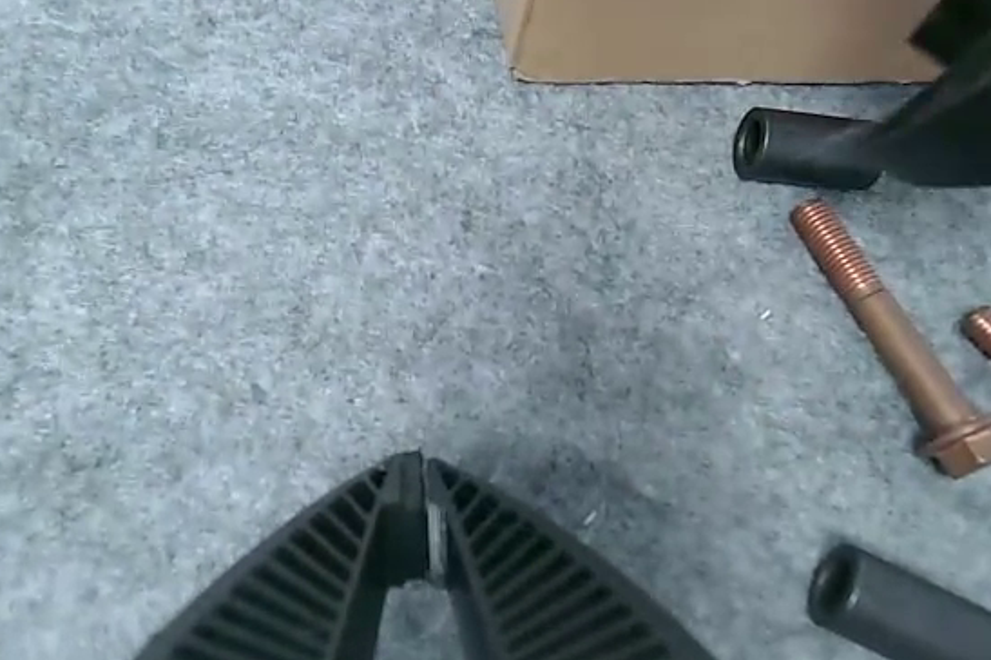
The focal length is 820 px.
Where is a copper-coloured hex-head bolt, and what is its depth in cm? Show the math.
Pixel: (966, 437)
Edge pixels: (806, 247), (989, 465)
Span in the image = √((989 - 806)² + (465 - 247)²) = 285 px
Actual span ≈ 6.5 cm
Distance from the camera = focal length × actual span / span in the image = 820 × 6.5 / 285 = 18.7 cm
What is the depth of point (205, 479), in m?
0.163
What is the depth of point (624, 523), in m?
0.173
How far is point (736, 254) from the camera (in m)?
0.207
